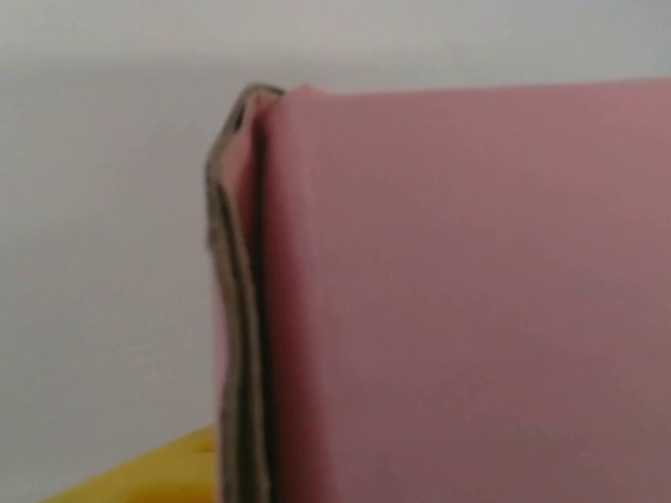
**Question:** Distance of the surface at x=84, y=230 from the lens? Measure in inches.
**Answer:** 8.0

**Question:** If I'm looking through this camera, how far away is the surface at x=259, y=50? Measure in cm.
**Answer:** 27.0

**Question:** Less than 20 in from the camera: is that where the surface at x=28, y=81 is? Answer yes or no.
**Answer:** yes

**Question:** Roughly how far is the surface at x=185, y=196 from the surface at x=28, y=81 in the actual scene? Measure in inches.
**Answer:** 2.8

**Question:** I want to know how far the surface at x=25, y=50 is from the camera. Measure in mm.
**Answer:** 221

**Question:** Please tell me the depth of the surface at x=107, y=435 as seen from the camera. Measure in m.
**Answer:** 0.182

